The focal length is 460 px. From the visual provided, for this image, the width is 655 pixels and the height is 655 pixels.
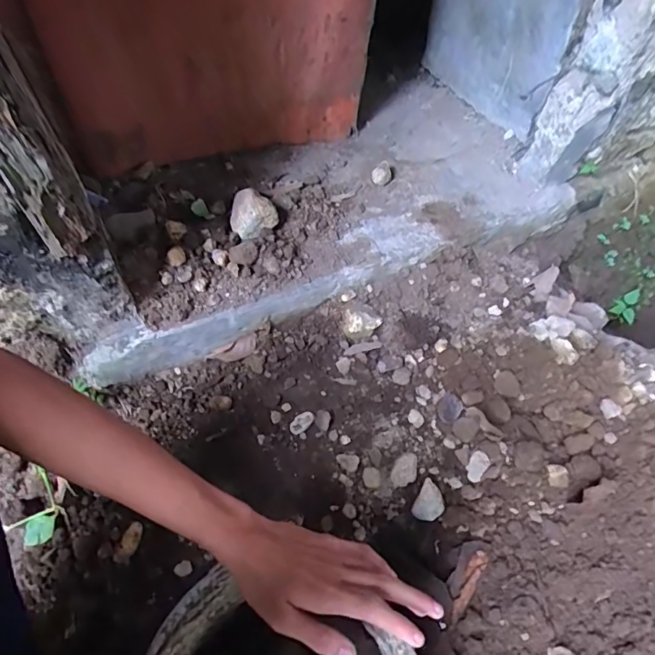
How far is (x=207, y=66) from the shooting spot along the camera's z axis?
2.932ft

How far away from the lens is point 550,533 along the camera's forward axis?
0.58 meters

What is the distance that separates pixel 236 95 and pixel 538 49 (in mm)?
610

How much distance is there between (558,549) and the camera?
571 millimetres

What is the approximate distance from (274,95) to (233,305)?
23.82 inches

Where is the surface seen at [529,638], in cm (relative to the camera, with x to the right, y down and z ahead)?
(22.6, 34.7, 51.9)

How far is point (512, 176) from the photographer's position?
0.85m

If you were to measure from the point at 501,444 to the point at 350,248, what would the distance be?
36.3 centimetres

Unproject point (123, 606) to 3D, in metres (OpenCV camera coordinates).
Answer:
(-0.239, 0.326, 0.543)

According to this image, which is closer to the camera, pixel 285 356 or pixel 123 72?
pixel 285 356

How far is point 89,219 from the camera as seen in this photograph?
524 millimetres

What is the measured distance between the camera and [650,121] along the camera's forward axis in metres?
0.84

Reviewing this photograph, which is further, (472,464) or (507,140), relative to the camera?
(507,140)

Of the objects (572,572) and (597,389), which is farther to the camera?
(597,389)

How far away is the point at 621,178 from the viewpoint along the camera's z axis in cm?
90.4

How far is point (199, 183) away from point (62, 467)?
58.2 centimetres

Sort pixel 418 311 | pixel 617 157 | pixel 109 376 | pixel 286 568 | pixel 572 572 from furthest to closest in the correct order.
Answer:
pixel 617 157 > pixel 418 311 > pixel 109 376 > pixel 572 572 > pixel 286 568

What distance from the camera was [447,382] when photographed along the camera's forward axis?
67.1 cm

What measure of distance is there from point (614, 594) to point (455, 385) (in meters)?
0.31

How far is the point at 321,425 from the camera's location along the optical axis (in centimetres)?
64.0

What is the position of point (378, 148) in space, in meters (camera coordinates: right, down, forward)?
(0.101, -0.355, 0.920)

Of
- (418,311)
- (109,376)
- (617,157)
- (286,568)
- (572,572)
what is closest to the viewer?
(286,568)

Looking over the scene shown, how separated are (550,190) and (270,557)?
0.76 meters
